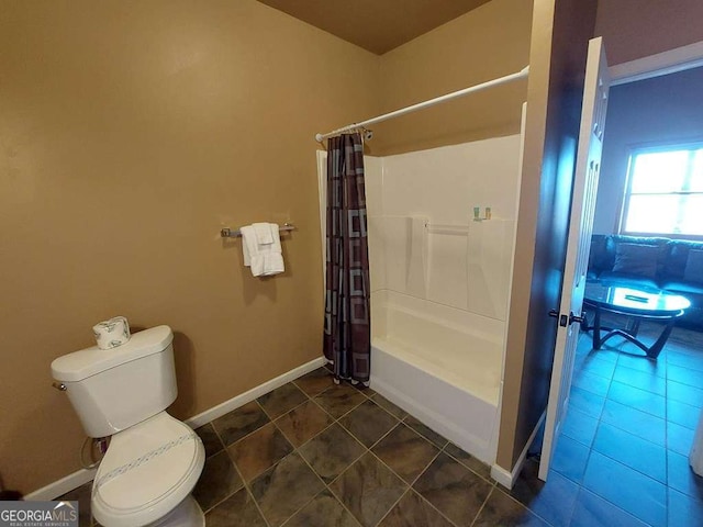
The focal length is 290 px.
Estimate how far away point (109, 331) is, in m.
1.333
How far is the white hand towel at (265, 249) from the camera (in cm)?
184.8
